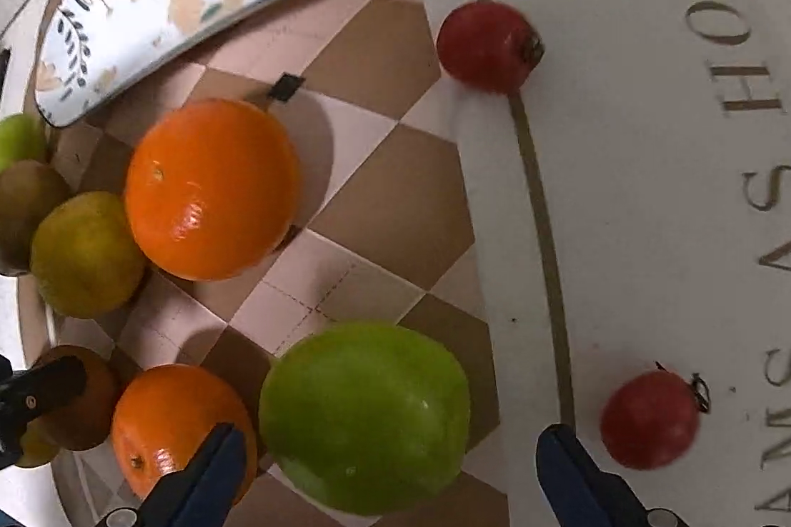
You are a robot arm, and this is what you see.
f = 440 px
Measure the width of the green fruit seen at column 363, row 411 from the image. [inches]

About 2.2 inches across.

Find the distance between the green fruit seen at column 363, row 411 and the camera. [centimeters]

Somewhere near 10.2 centimeters.

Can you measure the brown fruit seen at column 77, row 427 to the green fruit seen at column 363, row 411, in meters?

Approximately 0.160 meters.

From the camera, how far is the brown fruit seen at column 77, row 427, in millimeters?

167 millimeters.

